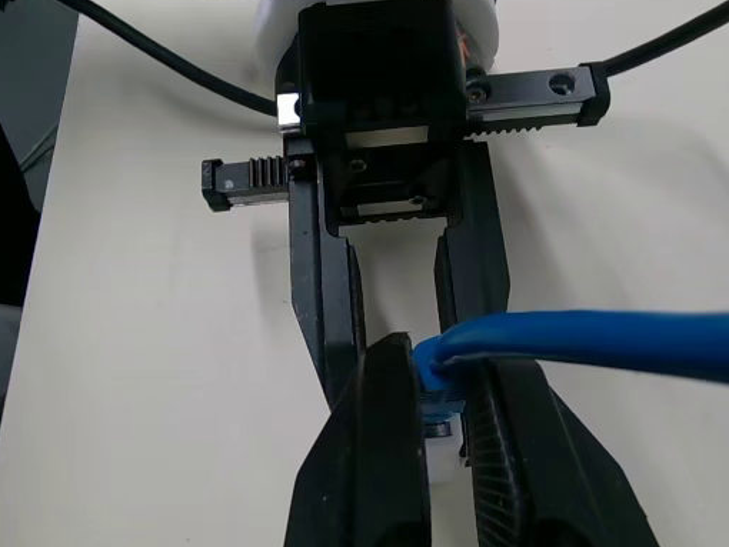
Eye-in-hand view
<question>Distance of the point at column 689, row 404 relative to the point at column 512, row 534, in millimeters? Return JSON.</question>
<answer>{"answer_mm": 122}</answer>
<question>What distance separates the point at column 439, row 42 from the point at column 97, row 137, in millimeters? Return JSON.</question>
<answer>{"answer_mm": 155}</answer>
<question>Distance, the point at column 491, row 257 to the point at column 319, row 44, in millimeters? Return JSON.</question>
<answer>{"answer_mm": 61}</answer>
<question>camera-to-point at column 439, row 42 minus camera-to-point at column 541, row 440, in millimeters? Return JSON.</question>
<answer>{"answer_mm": 61}</answer>
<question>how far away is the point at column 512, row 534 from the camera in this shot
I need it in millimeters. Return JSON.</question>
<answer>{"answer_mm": 61}</answer>
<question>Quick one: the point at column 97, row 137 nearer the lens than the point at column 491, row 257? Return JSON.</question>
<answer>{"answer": false}</answer>
